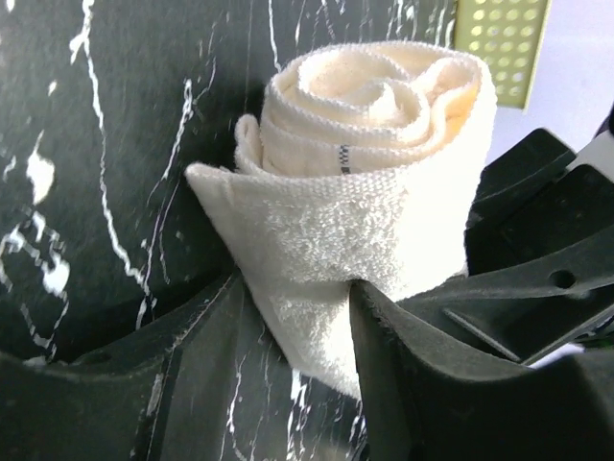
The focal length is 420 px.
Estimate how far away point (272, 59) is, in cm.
14.7
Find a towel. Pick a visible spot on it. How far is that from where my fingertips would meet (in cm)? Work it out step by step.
Where the fingertips would meet: pixel (293, 286), depth ≈ 14.9 cm
Towel: pixel (338, 206), depth ≈ 11.4 cm
Forward = object depth - fingertip depth = 11.4 - 14.9 = -3.5 cm
Right of the fingertips ≈ 1.3 cm
Down from the fingertips ≈ -2.6 cm
Total distance = √(forward² + right² + down²) = √((-3.5)² + 1.3² + (-2.6)²) = 4.5 cm
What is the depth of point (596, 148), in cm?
19.9
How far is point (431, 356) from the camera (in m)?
0.079
